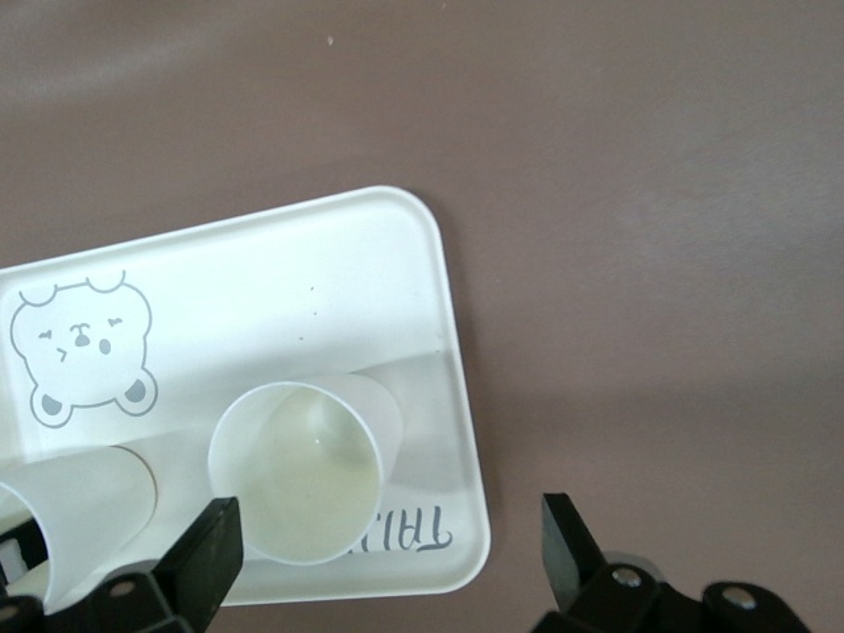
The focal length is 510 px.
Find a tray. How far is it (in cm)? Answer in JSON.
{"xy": [203, 313], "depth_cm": 30.1}
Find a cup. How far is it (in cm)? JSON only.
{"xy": [89, 500], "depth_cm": 26.6}
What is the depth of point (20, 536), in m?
0.281
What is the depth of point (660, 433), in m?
0.261
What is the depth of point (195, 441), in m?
0.307
